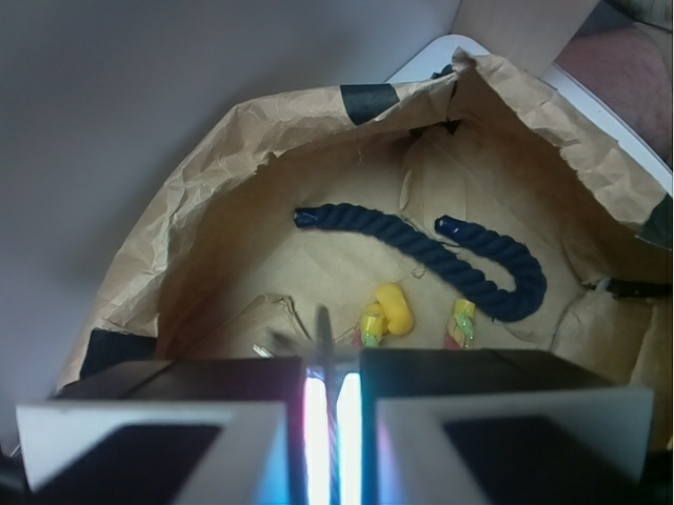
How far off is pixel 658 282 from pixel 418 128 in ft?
0.533

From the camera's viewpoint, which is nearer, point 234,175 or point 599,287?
point 234,175

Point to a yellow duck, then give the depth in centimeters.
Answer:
(397,307), 21.3 centimeters

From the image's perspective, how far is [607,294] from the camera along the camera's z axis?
193mm

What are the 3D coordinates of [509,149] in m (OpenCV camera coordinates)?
(0.121, -0.069, 0.217)

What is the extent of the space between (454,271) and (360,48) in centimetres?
14.4

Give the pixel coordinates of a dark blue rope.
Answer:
(450, 265)

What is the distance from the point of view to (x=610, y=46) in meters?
0.380

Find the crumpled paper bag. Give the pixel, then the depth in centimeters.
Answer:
(212, 210), 15.0 centimeters

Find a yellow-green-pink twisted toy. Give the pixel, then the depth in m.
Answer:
[462,323], 0.212 m

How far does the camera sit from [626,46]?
1.237 ft

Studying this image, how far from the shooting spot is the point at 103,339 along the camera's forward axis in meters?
0.121

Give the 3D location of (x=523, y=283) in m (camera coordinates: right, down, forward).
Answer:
(0.128, 0.017, 0.215)

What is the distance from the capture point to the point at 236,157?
0.496 ft

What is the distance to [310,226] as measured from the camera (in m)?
0.237

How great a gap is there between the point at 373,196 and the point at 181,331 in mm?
153

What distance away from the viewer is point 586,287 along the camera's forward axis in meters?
0.212

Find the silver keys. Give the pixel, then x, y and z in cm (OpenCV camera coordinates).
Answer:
(324,335), at (0.2, 5.0, 22.2)

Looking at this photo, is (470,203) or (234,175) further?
(470,203)

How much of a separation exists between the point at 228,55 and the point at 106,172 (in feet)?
0.223

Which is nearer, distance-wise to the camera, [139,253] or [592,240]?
[139,253]

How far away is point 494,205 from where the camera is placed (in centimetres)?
23.0
